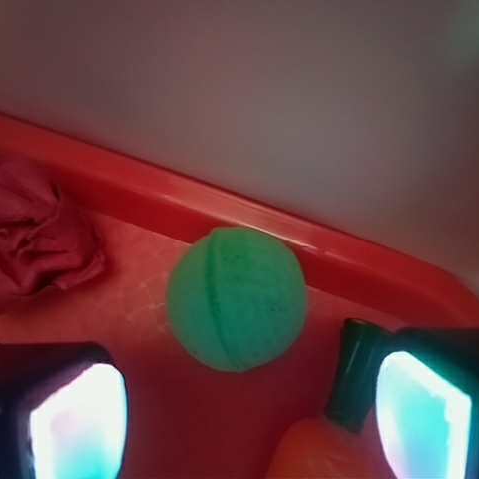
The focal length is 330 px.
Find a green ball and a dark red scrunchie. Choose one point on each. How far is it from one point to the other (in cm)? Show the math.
Green ball: pixel (238, 298), depth ≈ 8.3 cm
Dark red scrunchie: pixel (3, 235), depth ≈ 9.2 cm
Offset in the image plane ≈ 7.0 cm
Depth offset = 9.2 - 8.3 = 0.9 cm
Straight-line distance = √(offset in the image plane² + depth offset²) = √(7.0² + 0.9²) = 7.1 cm
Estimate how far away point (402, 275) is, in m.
0.116
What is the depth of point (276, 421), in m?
0.113
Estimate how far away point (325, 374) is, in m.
0.118
